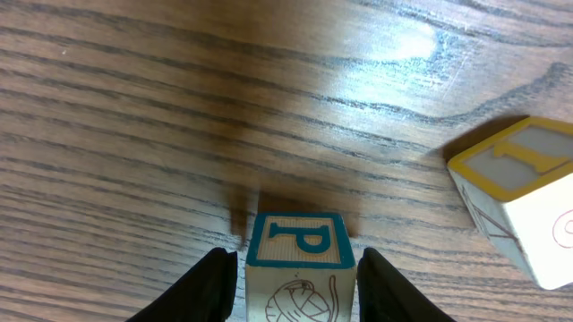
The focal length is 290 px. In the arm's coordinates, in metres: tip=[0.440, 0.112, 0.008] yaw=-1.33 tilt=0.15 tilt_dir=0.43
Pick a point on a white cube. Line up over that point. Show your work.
White cube: at (301, 265)
Where the gripper would land: (285, 264)
Offset right in the image ≈ 0.005 m
Offset up in the image ≈ 0.011 m
Image right, in the arm's axes = (cos(yaw), sin(yaw)) = (cos(-1.33), sin(-1.33)) = (0.238, -0.971)
Image up, in the arm's axes = (-sin(yaw), cos(yaw)) = (0.971, 0.238)
Move = offset right × image right + offset up × image up = 0.005 × (0.238, -0.971) + 0.011 × (0.971, 0.238) = (0.012, -0.002) m
Target = tip + move = (0.440, 0.112) + (0.012, -0.002) = (0.452, 0.110) m
Length of the move = √(0.012² + (-0.002)²) = 0.012 m
Lined up before the move (within 0.02 m)? 0.012 < 0.02, so yes
